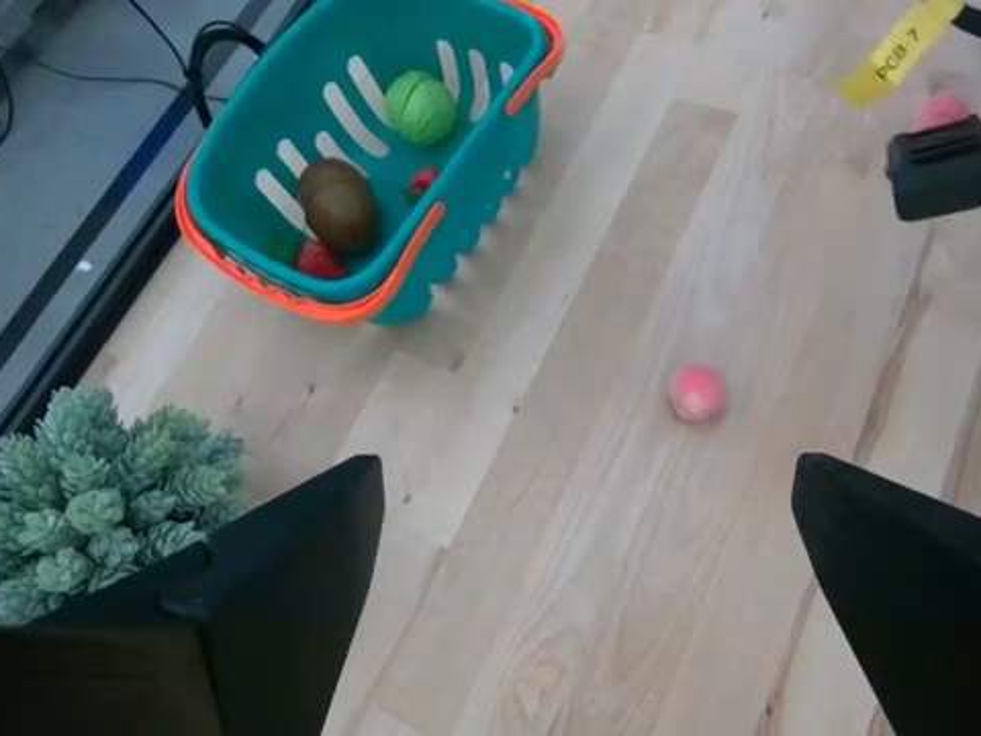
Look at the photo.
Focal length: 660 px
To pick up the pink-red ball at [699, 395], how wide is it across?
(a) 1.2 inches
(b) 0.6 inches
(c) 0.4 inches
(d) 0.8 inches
a
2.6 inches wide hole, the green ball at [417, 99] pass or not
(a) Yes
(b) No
a
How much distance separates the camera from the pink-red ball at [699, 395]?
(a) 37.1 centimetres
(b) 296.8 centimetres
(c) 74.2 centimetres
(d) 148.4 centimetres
a
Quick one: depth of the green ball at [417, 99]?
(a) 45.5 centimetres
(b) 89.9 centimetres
a
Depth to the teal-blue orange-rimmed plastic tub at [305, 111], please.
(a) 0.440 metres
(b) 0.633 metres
a
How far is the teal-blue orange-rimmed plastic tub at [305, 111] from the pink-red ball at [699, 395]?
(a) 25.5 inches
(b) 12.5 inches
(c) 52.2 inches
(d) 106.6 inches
b
